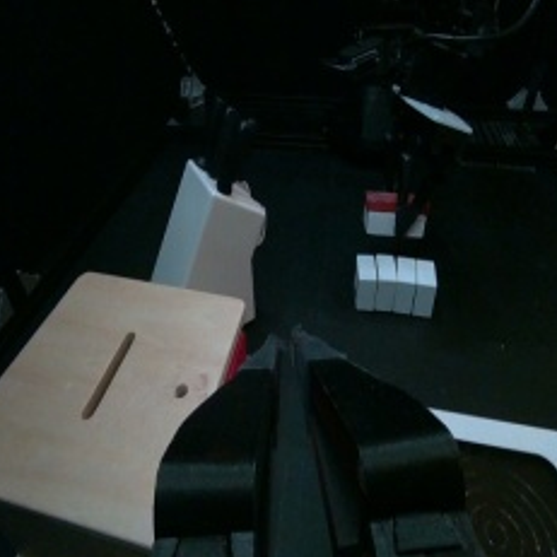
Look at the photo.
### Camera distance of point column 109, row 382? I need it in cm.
About 26.1 cm from the camera.

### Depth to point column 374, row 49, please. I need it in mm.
That's 408 mm.

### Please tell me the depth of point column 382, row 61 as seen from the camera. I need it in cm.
Roughly 41.0 cm.

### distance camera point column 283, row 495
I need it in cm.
Roughly 29.8 cm.

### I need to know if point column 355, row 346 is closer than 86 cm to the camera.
yes

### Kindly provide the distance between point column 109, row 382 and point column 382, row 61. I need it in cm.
That's roughly 35.7 cm.

